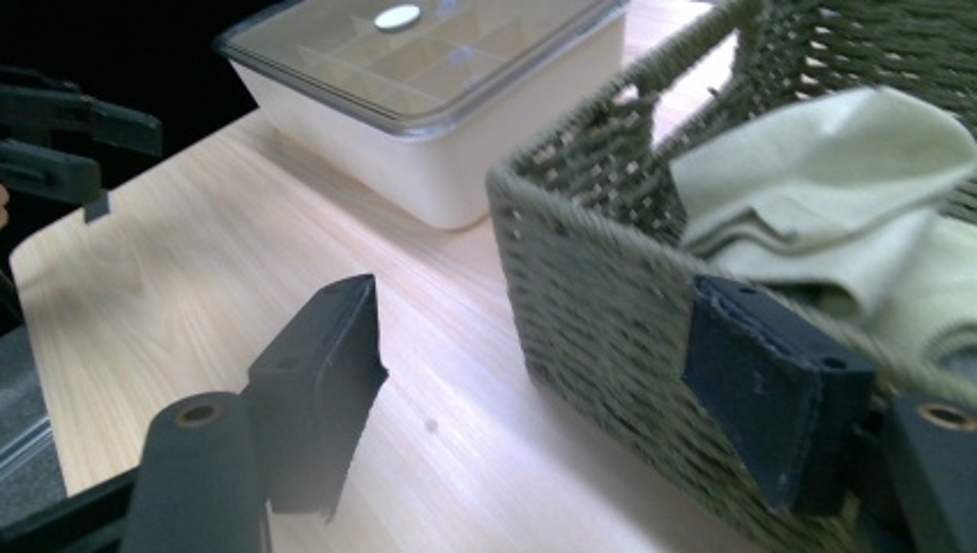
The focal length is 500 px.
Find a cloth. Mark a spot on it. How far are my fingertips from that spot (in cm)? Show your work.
Where the fingertips would meet: at (526, 312), depth ≈ 11.2 cm
Cloth: at (812, 190), depth ≈ 19.0 cm
Forward = object depth − fingertip depth = 19.0 − 11.2 = 7.8 cm
Right of the fingertips ≈ 11.6 cm
Down from the fingertips ≈ -4.1 cm
Straight-line distance = √(forward² + right² + down²) = √(7.8² + 11.6² + (-4.1)²) = 14.6 cm
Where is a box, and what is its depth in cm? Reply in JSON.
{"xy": [404, 86], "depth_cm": 36.2}
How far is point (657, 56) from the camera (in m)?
0.192
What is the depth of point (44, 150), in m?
0.240
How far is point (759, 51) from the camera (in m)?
0.251
